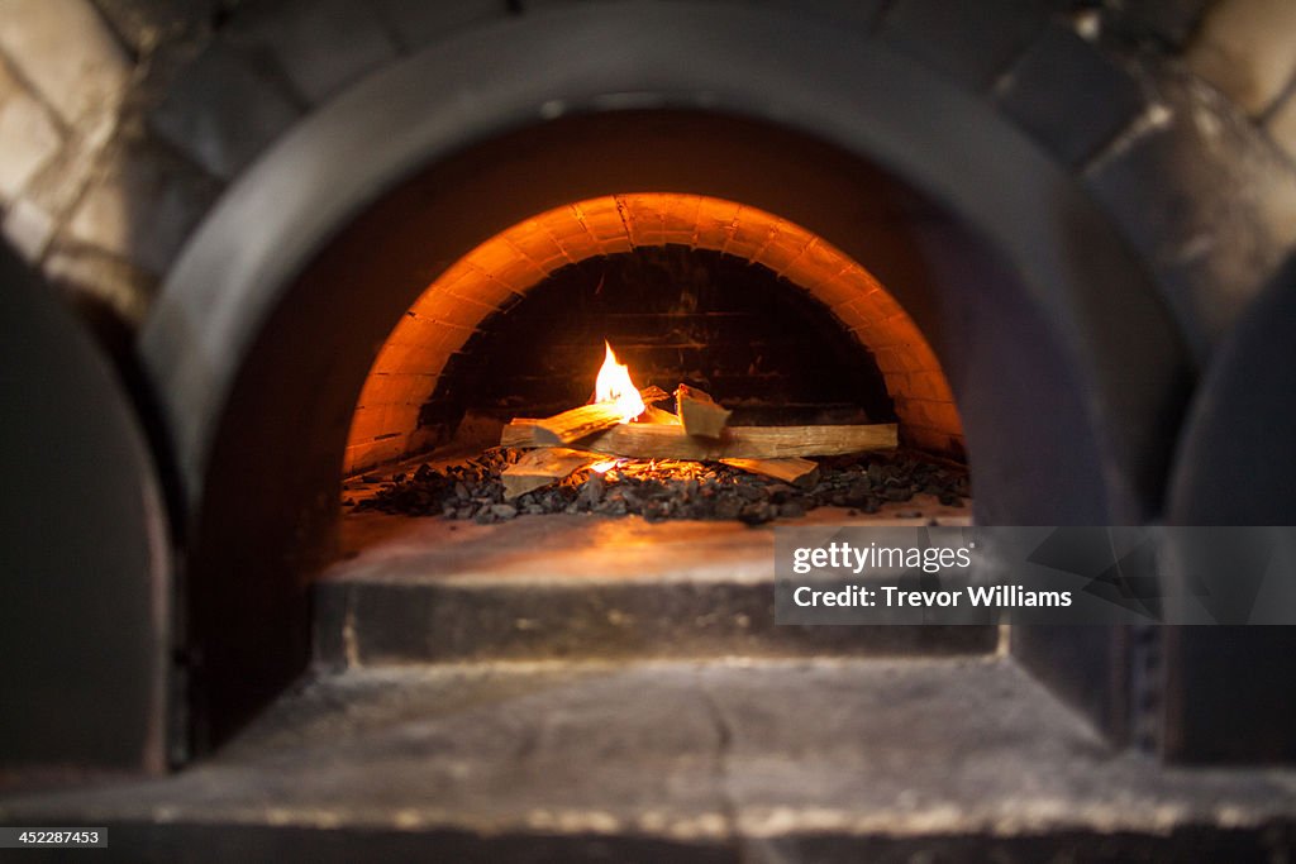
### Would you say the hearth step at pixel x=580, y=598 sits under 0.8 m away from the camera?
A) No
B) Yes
B)

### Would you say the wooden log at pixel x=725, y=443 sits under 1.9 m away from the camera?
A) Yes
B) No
A)

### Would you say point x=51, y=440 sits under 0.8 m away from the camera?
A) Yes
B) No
A)

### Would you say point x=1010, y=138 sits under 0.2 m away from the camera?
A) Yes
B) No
B)

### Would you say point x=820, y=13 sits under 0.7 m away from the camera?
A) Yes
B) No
A)

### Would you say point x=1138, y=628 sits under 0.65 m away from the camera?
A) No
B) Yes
B)

